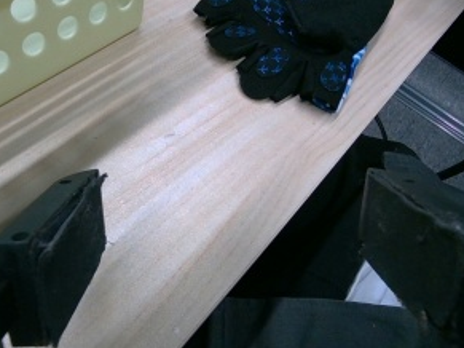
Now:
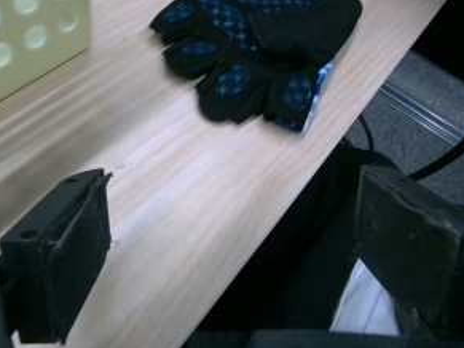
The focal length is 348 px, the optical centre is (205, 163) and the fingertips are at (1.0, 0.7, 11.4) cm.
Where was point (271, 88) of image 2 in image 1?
[308, 70]
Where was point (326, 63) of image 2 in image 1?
[359, 49]
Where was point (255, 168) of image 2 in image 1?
[293, 142]
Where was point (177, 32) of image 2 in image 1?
[220, 16]
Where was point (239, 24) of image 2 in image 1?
[278, 11]
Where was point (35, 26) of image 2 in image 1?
[99, 3]
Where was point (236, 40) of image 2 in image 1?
[275, 25]
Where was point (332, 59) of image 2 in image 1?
[365, 46]
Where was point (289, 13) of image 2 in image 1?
[325, 1]
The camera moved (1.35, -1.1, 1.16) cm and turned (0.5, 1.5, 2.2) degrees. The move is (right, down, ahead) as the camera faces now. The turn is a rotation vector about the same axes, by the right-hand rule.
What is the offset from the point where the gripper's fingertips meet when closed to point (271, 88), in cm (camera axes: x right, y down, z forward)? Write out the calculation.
Same point in image 1: (308, 70)
Lens distortion: small
Without the rotation = (308, 70) rotated by (-0.5, -1.5, -2.2) degrees = (294, 70)
Shift in x = 294 - 271 = 23 px
Pixels from centre = 294 - 205 = 89 px
Depth = (focal length × move right - pixels from centre × move ahead) / shift = (348 × 1.35 - 89 × 1.16) / 23 = (469.8 - 103.24) / 23 = 366.56 / 23 = 15.9 cm
Right of the camera = (x - centre x) × depth / focal length = (271 - 205) × 15.9 / 348 = 3.0 cm
Down from the camera = (y - centre y) × depth / focal length = (88 - 163) × 15.9 / 348 = -3.4 cm
From the fingertips = (right, down, depth) - fingertips = (3.0, -3.4, 15.9) - (1.0, 0.7, 11.4) = (2.0, -4.1, 4.5) cm
Would closing now pinch that exact spot? no
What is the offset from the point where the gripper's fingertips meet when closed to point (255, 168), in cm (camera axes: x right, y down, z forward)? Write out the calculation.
Same point in image 1: (293, 142)
Lens distortion: small
Without the rotation = (293, 142) rotated by (-0.5, -1.5, -2.2) degrees = (283, 142)
Shift in x = 283 - 255 = 28 px
Pixels from centre = 283 - 205 = 78 px
Depth = (focal length × move right - pixels from centre × move ahead) / shift = (348 × 1.35 - 78 × 1.16) / 28 = (469.8 - 90.48) / 28 = 379.32 / 28 = 13.5 cm
Right of the camera = (x - centre x) × depth / focal length = (255 - 205) × 13.5 / 348 = 1.9 cm
Down from the camera = (y - centre y) × depth / focal length = (168 - 163) × 13.5 / 348 = 0.2 cm
From the fingertips = (right, down, depth) - fingertips = (1.9, 0.2, 13.5) - (1.0, 0.7, 11.4) = (0.9, -0.5, 2.1) cm
Would closing now pinch that exact spot? no
